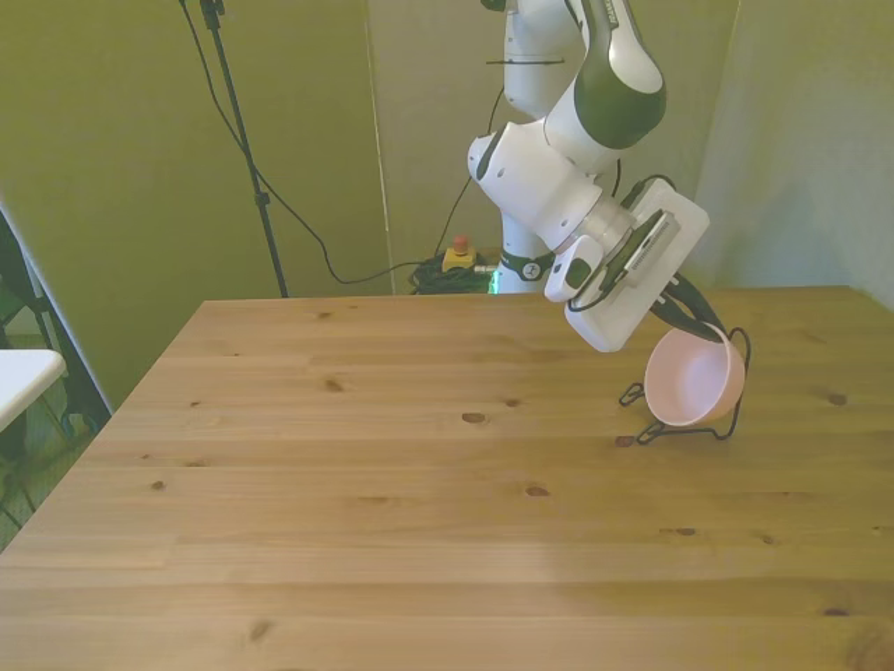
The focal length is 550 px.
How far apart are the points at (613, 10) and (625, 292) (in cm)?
30.3
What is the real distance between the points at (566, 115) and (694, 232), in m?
0.196
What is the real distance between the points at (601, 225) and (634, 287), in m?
0.082
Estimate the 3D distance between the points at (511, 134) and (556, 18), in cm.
20.4
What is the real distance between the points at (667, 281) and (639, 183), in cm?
11.7
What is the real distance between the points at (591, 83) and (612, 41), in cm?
5.8
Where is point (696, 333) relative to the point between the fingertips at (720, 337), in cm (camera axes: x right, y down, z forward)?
-2.9, -0.5, -0.2
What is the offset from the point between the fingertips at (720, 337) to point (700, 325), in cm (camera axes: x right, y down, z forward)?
-2.9, -1.4, -1.4
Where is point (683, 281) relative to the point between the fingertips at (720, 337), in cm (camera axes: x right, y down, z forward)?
-4.8, -6.4, -1.4
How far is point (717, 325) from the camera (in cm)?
63.1
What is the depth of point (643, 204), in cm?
62.2
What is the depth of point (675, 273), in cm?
62.7
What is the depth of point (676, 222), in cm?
62.2
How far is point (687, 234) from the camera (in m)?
0.623
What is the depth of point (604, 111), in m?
0.547
